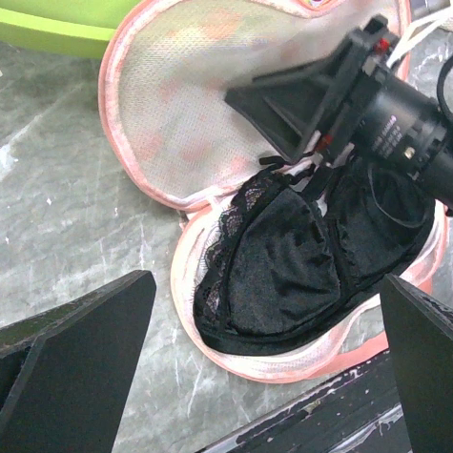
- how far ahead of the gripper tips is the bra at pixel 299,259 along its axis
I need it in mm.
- Approx. 130 millimetres
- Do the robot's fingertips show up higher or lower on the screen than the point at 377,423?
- Higher
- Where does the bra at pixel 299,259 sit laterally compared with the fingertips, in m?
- 0.020 metres right
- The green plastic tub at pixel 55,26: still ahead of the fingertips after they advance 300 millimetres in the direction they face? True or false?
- False
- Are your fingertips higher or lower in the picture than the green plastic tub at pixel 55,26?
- Lower
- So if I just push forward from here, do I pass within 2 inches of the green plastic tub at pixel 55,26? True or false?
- False
